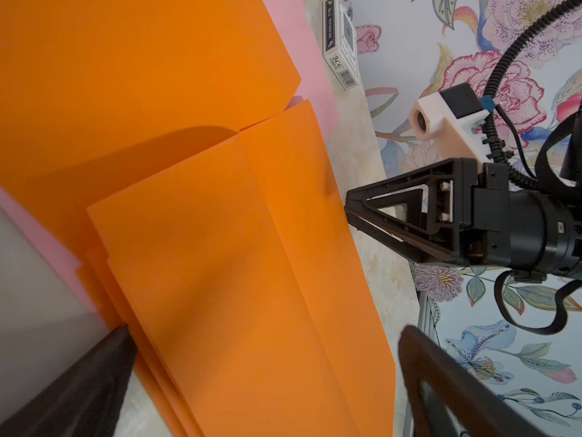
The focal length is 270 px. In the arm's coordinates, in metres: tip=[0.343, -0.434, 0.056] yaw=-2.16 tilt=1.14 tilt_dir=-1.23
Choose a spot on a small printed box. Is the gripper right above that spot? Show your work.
Small printed box: at (340, 36)
Spot straight below the gripper: (206, 335)
Offset right in the picture ≈ 0.158 m
Offset up in the picture ≈ 0.279 m
Picture right, in the arm's axes = (cos(yaw), sin(yaw)) = (cos(-2.16), sin(-2.16)) = (-0.556, -0.831)
Picture up, in the arm's axes = (-sin(yaw), cos(yaw)) = (0.831, -0.556)
Move = offset right * picture right + offset up * picture up = 0.158 * (-0.556, -0.831) + 0.279 * (0.831, -0.556) = (0.144, -0.286) m
Goal = tip + move = (0.343, -0.434) + (0.144, -0.286) = (0.487, -0.720) m
Distance to move = sqrt(0.144^2 + (-0.286)^2) = 0.320 m
Lined up (within 0.02 m)? 0.320 >= 0.02, so no
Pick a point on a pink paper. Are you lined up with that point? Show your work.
Pink paper: at (297, 36)
Spot straight below the gripper: (206, 335)
Offset right in the picture ≈ 0.091 m
Offset up in the picture ≈ 0.233 m
Picture right, in the arm's axes = (cos(yaw), sin(yaw)) = (cos(-2.16), sin(-2.16)) = (-0.556, -0.831)
Picture up, in the arm's axes = (-sin(yaw), cos(yaw)) = (0.831, -0.556)
Move = offset right * picture right + offset up * picture up = 0.091 * (-0.556, -0.831) + 0.233 * (0.831, -0.556) = (0.143, -0.205) m
Goal = tip + move = (0.343, -0.434) + (0.143, -0.205) = (0.486, -0.639) m
Distance to move = sqrt(0.143^2 + (-0.205)^2) = 0.250 m
Lined up (within 0.02 m)? 0.250 >= 0.02, so no
